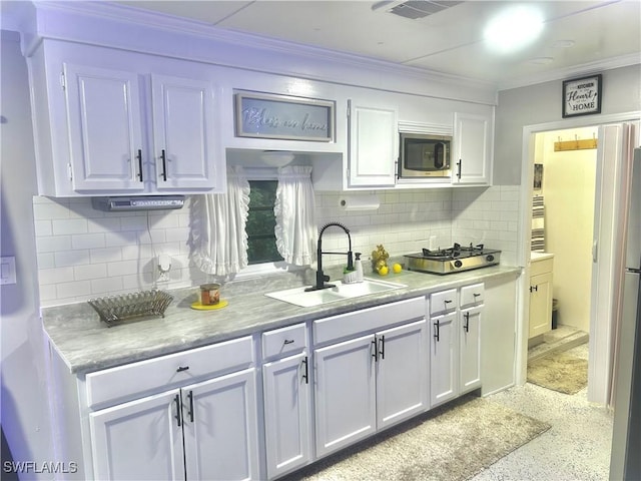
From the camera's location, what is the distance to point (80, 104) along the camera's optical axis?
2.10 metres

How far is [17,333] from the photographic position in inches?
93.7

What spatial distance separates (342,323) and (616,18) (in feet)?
6.90

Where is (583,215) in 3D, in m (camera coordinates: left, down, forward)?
(-2.76, -0.26, 4.98)

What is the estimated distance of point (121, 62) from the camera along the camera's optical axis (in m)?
2.18

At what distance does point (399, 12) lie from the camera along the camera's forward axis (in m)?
2.19

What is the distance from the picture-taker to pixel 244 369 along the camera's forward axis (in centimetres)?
235

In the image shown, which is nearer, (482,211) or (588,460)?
(588,460)

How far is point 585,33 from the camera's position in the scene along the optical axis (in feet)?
8.45

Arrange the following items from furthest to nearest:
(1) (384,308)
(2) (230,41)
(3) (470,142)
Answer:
1. (3) (470,142)
2. (1) (384,308)
3. (2) (230,41)

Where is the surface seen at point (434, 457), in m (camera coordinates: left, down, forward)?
(-0.68, 1.30, 2.85)

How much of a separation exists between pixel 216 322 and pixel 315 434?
2.93 feet

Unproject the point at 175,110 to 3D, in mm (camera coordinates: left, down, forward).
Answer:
(711, -637, 2328)

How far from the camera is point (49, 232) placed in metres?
2.38

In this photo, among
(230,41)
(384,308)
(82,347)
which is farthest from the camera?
(384,308)

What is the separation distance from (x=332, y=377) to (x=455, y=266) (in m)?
1.38

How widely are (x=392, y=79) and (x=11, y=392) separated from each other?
2869 mm

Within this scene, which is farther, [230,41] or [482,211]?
[482,211]

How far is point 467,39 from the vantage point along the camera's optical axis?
2635 mm

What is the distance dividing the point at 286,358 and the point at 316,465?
0.77m

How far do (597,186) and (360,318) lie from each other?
1967 mm

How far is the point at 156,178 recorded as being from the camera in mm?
2318

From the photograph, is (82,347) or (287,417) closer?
(82,347)
